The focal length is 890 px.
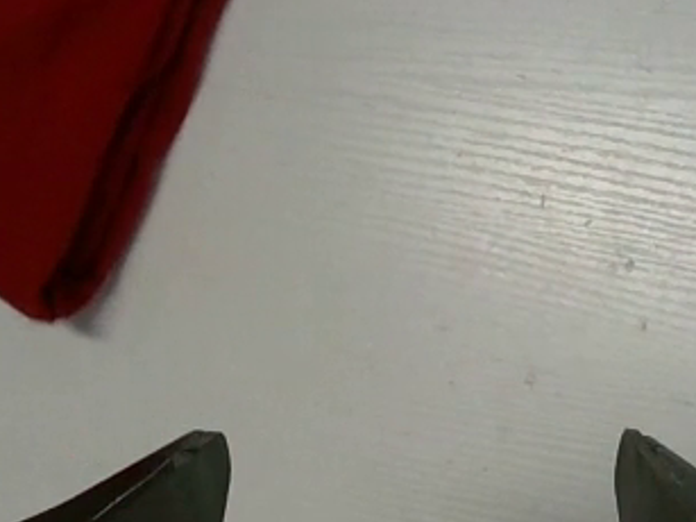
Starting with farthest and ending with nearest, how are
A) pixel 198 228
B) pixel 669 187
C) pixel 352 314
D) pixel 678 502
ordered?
pixel 198 228 → pixel 352 314 → pixel 669 187 → pixel 678 502

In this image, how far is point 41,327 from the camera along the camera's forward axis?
1.385ft

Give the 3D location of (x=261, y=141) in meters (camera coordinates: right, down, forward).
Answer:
(-0.035, -0.049, 0.385)

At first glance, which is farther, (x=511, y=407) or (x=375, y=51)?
(x=375, y=51)

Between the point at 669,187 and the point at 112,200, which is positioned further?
the point at 112,200

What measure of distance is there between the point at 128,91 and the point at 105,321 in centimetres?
10.0

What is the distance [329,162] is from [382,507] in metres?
0.141

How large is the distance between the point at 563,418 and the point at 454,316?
0.058m

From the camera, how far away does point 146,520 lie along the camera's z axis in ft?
0.371

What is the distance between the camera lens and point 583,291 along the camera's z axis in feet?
1.071

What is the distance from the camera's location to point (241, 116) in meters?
0.390

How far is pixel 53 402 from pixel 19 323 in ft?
0.134

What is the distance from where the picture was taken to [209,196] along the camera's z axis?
0.393 metres

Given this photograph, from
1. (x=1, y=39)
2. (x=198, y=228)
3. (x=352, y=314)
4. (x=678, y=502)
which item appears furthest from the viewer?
(x=1, y=39)

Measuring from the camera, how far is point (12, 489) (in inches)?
16.64

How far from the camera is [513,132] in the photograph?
343 millimetres

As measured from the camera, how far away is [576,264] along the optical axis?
1.078 feet

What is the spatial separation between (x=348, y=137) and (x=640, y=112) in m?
0.116

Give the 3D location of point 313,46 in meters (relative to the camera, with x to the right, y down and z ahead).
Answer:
(-0.013, -0.087, 0.379)

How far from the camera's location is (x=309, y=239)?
1.223ft

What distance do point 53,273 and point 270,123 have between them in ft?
0.384

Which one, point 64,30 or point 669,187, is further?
point 64,30

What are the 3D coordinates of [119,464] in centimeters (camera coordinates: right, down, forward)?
(-10.1, 9.1, 40.1)
